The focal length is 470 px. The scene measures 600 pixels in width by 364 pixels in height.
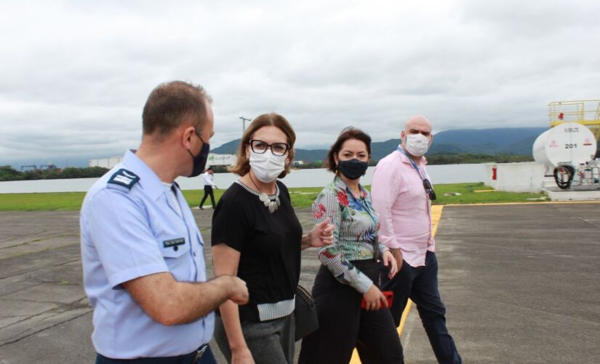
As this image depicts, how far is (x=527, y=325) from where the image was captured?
481cm

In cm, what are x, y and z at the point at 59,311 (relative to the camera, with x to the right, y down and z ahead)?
(-290, 157, 573)

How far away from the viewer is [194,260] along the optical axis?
198cm

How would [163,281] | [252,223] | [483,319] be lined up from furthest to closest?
1. [483,319]
2. [252,223]
3. [163,281]

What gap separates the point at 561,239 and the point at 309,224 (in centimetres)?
642

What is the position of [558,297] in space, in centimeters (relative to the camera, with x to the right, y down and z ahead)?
(315, 140, 577)

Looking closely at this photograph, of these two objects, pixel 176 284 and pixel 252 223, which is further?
pixel 252 223

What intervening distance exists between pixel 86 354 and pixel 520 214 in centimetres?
1267

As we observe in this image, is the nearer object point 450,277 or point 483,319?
point 483,319

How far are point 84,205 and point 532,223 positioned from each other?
12.2m

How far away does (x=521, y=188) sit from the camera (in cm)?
2225

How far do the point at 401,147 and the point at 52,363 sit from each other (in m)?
3.62

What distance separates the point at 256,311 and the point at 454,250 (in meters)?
7.25

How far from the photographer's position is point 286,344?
2.68m

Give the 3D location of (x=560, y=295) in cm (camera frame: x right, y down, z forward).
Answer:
(321, 139, 586)

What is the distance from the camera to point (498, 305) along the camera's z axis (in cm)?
555

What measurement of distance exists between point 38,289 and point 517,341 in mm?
6309

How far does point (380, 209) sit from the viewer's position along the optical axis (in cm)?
376

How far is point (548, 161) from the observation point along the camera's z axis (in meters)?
20.3

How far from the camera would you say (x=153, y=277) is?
5.46 feet

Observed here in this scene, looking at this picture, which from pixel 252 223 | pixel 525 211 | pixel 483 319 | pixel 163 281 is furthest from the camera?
pixel 525 211

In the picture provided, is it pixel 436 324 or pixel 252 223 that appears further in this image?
pixel 436 324

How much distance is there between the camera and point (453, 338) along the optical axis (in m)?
4.61
